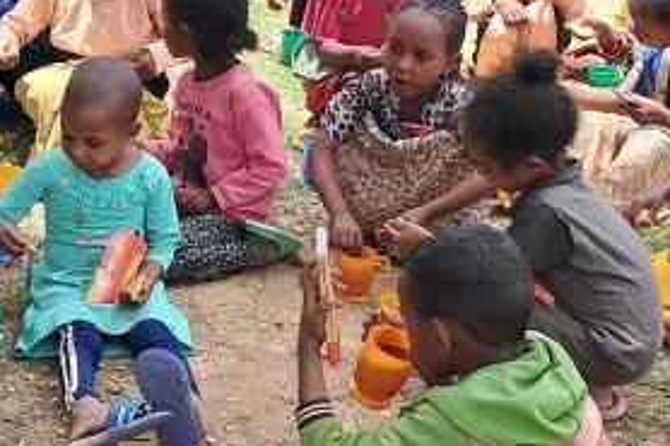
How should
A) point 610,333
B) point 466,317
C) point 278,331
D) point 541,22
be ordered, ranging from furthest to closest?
point 541,22
point 278,331
point 610,333
point 466,317

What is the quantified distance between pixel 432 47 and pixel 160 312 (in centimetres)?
139

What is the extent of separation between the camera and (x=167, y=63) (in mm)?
6190

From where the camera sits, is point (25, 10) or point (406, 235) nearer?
point (406, 235)

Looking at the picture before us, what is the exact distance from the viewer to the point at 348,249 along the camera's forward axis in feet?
18.3

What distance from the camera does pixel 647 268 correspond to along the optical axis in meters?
4.50

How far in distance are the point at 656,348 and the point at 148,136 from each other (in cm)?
252

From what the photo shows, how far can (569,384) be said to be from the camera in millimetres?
3493

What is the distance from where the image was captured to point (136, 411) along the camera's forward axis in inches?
175

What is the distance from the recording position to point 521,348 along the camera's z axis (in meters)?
3.54

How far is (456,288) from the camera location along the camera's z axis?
342 cm

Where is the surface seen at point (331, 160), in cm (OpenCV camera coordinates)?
(-1, -24, 583)

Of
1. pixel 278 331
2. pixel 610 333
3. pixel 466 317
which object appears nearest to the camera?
pixel 466 317

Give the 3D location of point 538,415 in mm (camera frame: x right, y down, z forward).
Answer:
(435, 412, 3401)

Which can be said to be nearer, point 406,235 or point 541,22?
point 406,235

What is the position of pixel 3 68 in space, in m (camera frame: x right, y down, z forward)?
(-1.42, -0.66, 6.44)

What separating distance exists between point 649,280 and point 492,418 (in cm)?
123

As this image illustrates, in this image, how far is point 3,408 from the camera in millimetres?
4689

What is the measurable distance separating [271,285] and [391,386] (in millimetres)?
1336

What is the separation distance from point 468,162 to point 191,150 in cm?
103

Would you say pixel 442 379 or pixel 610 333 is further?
pixel 610 333

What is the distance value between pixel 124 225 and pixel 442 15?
1.43 m

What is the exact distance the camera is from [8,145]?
657 cm
